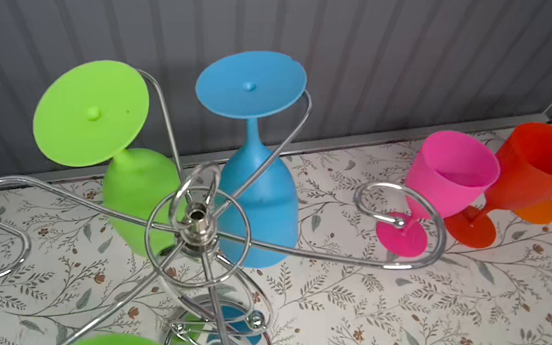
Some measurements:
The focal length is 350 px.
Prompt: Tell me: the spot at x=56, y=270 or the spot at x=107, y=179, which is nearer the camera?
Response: The spot at x=107, y=179

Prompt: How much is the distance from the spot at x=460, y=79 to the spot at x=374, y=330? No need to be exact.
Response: 45 cm

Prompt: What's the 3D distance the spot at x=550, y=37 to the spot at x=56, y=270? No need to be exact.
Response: 86 cm

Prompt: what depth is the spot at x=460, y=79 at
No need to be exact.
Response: 70 cm

